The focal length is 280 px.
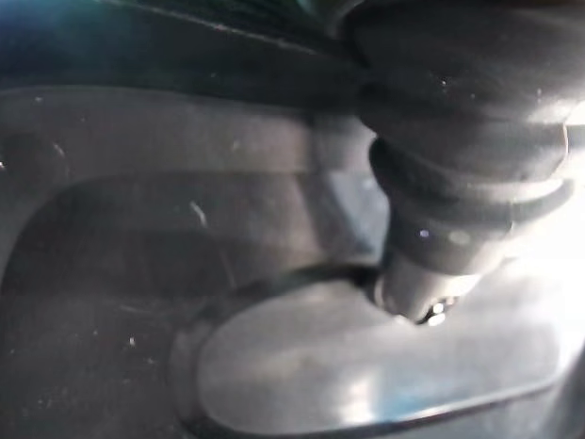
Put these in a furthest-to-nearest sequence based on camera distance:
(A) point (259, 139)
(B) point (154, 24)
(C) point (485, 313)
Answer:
(C) point (485, 313) → (A) point (259, 139) → (B) point (154, 24)

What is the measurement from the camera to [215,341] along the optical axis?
9.5cm

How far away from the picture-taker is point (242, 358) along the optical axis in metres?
0.097

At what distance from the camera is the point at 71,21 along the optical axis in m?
0.072

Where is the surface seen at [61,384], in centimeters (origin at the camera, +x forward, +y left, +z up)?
(8.2, 6.6, -4.8)

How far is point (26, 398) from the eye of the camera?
79 millimetres

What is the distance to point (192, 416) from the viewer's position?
0.303 ft

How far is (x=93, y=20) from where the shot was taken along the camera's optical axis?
2.87 inches

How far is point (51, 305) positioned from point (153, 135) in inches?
2.25

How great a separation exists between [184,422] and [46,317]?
0.170 ft

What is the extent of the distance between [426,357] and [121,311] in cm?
11.3

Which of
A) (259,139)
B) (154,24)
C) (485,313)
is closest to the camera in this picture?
(154,24)

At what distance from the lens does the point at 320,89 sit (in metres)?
0.091

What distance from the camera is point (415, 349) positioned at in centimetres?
11.2

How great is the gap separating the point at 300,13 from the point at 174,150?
0.172 ft

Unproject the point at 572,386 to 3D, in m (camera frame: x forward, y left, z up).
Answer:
(0.129, -0.136, -0.081)

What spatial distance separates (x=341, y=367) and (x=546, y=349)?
0.106 metres

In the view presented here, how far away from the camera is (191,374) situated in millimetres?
93

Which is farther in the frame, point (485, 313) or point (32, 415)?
point (485, 313)

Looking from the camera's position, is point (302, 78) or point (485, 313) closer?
point (302, 78)

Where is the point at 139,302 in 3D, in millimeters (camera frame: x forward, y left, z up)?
(90, 47, -26)

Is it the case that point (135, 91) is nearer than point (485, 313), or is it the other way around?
point (135, 91)
